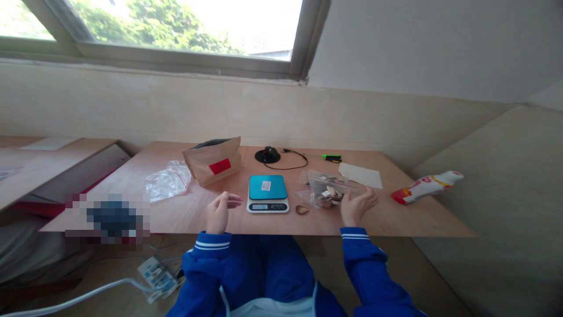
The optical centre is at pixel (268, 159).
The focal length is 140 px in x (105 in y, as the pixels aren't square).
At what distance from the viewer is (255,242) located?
40.2 centimetres

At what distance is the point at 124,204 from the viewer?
41.7cm

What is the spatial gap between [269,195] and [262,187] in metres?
0.044

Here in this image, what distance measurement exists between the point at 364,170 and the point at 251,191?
0.526 metres

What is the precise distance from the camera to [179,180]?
511 mm

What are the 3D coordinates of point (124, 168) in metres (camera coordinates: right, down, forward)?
(-0.563, 0.049, 0.548)

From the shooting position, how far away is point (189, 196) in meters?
0.479

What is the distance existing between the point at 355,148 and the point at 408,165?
1.576ft

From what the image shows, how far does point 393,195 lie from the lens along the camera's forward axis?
0.518m

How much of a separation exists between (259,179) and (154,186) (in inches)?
14.30

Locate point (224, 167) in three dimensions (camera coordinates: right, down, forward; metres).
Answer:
(-0.151, 0.036, 0.476)

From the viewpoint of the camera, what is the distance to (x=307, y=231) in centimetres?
40.9

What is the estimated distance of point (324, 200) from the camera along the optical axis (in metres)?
0.446

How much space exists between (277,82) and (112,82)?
595 mm

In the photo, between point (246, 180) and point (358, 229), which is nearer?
point (358, 229)

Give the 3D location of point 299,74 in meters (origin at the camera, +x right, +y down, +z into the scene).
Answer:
(0.108, -0.395, 0.491)

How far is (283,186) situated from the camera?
0.504 metres

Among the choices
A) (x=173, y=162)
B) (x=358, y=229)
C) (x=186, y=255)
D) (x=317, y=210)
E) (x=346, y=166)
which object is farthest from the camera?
(x=346, y=166)

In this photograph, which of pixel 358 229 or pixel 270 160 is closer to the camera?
pixel 358 229

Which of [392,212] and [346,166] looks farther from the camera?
[346,166]

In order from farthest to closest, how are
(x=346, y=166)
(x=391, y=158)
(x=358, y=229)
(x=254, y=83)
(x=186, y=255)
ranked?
(x=391, y=158) > (x=346, y=166) > (x=254, y=83) > (x=358, y=229) > (x=186, y=255)

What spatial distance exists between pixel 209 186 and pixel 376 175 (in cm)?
70.2

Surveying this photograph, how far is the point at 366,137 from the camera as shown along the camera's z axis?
0.699m
